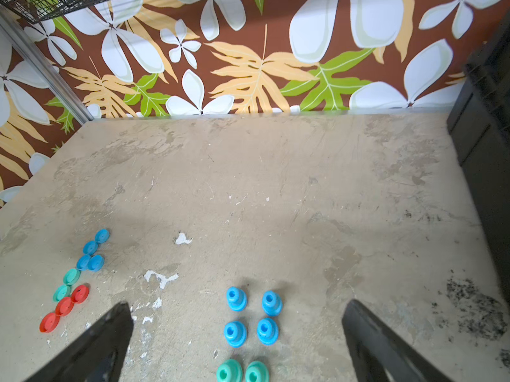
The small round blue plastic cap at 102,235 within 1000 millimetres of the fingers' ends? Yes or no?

yes

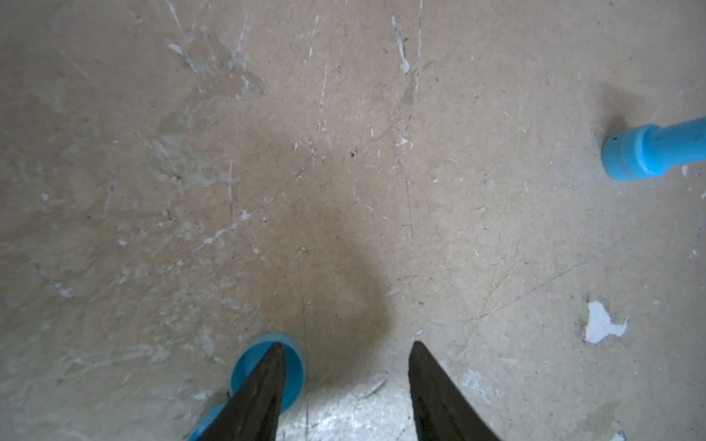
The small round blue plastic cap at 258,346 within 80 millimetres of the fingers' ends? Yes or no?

yes

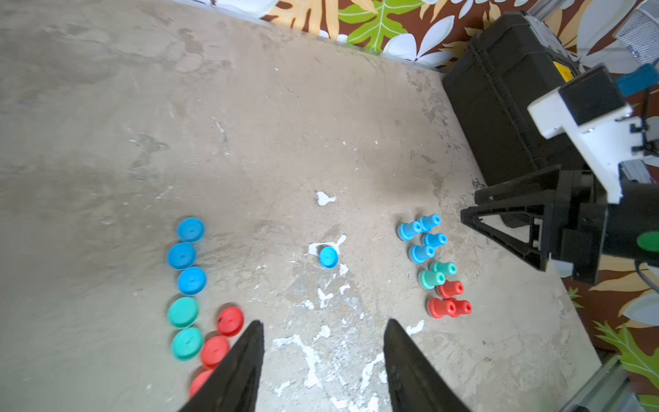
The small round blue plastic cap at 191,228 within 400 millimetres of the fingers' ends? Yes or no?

yes

